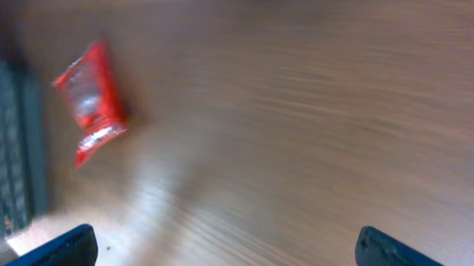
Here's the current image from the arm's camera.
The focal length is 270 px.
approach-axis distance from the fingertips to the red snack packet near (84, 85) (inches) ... 11.8
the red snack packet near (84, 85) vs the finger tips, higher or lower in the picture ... higher
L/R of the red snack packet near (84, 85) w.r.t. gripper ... left
